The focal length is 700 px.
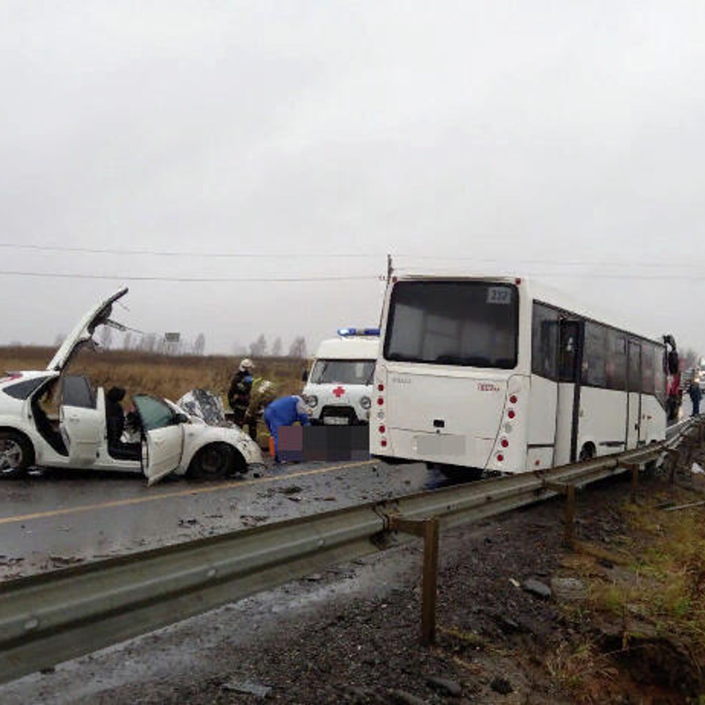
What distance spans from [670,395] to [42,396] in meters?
22.0

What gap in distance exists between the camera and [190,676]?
3506 millimetres

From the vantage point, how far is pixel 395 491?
10.1 meters

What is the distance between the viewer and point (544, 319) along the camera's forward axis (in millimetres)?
9008

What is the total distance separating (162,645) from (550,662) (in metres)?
2.22

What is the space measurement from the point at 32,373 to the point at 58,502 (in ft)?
8.11

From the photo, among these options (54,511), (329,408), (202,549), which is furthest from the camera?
(329,408)

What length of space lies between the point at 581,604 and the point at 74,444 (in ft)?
23.1

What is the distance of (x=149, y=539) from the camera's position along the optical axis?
6.51m

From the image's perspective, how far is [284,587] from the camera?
5.11 metres

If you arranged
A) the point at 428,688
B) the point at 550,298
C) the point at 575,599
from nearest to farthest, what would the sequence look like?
the point at 428,688
the point at 575,599
the point at 550,298

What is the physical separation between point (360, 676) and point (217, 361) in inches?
1698

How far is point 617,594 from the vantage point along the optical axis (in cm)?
506

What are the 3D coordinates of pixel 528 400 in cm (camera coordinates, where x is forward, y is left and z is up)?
(847, -215, -58)

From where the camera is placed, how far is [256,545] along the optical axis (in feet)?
10.6

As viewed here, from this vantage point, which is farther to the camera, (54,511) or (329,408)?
(329,408)

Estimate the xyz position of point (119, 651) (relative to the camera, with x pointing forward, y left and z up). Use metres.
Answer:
(3.84, 1.29, -1.65)

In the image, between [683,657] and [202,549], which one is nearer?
[202,549]

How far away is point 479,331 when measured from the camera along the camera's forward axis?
870cm

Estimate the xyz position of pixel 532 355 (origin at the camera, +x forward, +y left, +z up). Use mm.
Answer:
(8602, -2228, -43)

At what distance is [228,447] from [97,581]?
770cm

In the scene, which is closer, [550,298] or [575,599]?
[575,599]

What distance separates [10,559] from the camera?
5.65 metres
